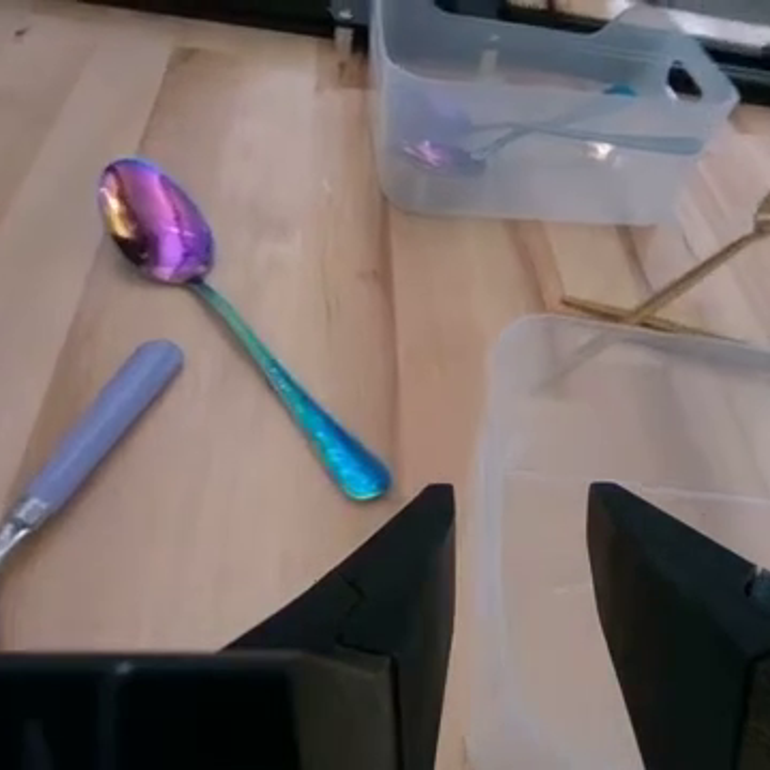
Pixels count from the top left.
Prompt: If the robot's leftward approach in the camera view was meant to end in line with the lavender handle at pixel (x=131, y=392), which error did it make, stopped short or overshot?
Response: stopped short

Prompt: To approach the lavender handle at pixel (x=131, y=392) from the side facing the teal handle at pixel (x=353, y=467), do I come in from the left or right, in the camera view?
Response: right

